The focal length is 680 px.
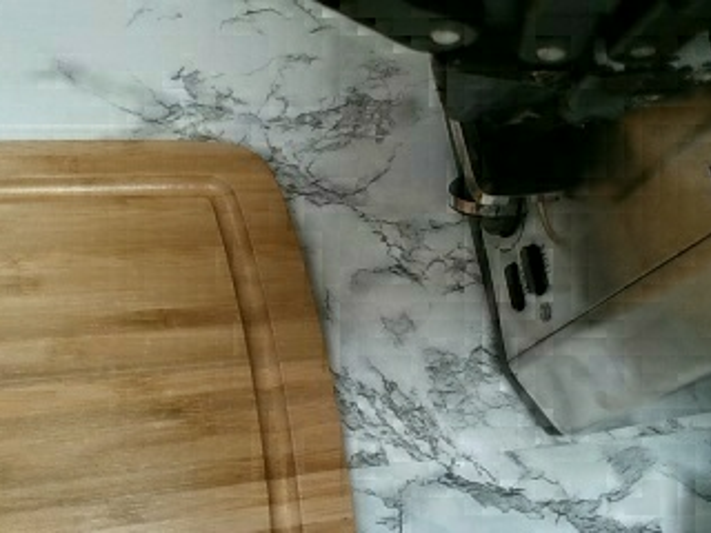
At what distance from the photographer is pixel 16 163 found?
0.799 feet

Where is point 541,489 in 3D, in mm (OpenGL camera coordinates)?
(68, -82, -250)

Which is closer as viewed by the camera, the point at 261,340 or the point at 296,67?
the point at 261,340

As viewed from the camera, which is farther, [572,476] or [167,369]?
[572,476]

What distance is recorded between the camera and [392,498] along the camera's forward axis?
0.24 meters

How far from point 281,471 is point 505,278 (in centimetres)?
9.8

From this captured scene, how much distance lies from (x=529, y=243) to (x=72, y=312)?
14.9 cm

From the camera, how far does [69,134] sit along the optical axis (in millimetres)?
271

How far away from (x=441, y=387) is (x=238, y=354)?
0.255ft

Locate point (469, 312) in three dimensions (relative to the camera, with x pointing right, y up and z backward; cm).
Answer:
(4.6, -1.8, -27.2)

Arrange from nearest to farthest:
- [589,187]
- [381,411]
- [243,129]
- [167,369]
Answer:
[589,187]
[167,369]
[381,411]
[243,129]

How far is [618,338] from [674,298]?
0.03 metres

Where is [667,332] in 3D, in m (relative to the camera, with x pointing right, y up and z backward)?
(0.076, -0.016, -0.164)

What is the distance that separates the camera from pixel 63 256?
0.768 feet

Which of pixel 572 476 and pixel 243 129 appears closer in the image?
pixel 572 476

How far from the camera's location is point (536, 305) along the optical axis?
21.4cm

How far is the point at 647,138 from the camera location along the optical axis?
15.6 cm

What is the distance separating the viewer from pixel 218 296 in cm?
23.9

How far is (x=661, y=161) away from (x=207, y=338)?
5.94 inches

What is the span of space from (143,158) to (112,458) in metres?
0.10

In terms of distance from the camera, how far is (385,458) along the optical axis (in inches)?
9.67

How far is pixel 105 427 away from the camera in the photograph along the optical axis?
0.711 ft

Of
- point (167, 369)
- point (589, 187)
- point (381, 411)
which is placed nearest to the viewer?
point (589, 187)
